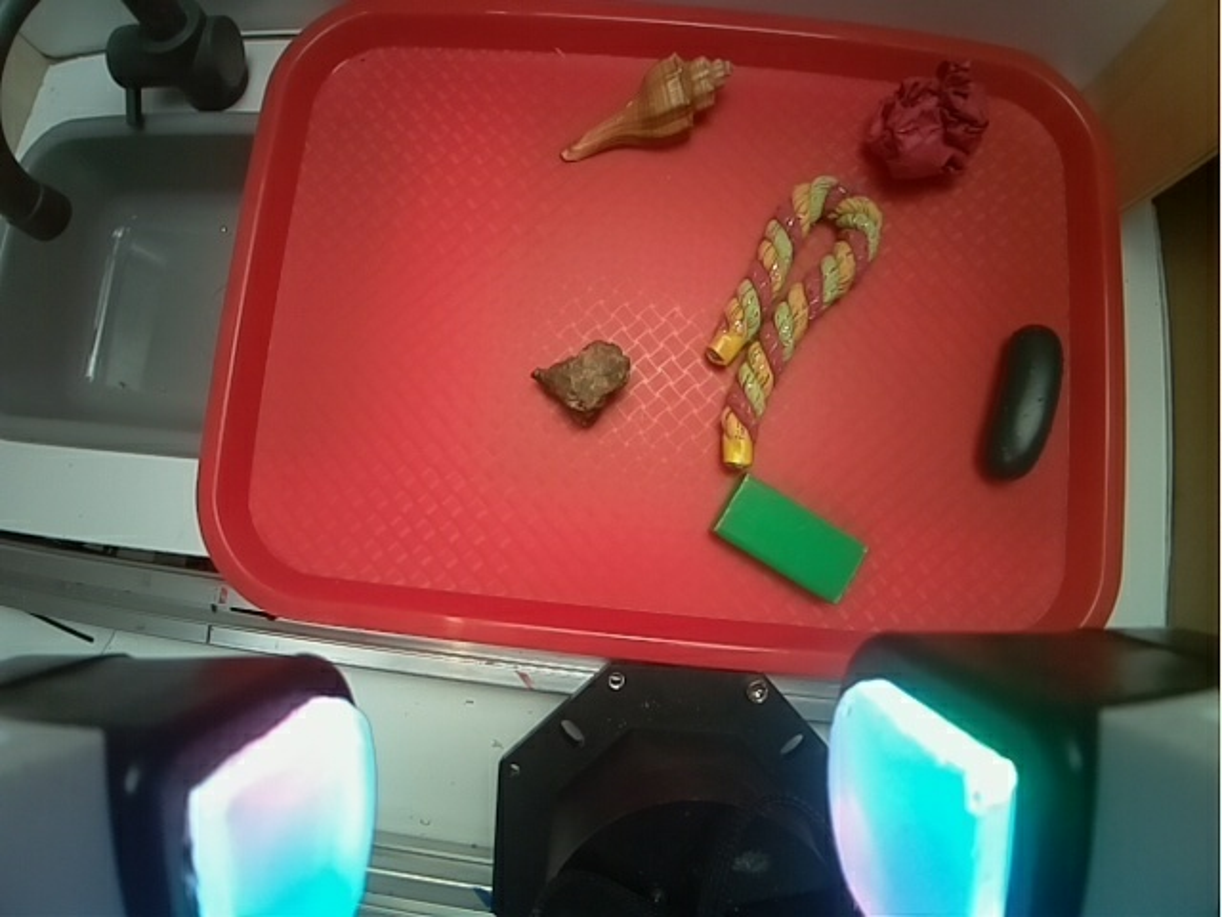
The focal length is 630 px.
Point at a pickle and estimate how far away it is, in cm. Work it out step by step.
Location: (1022, 400)
Edges: (993, 397), (1054, 412)
Span in pixels = √((1054 - 993)² + (412 - 397)²) = 63 px
True span ≈ 2.6 cm
Depth = focal length · true span / span in pixels = 630 · 2.6 / 63 = 26.0 cm
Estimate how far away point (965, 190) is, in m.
0.284
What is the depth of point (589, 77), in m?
0.300
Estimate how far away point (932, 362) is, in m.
0.276
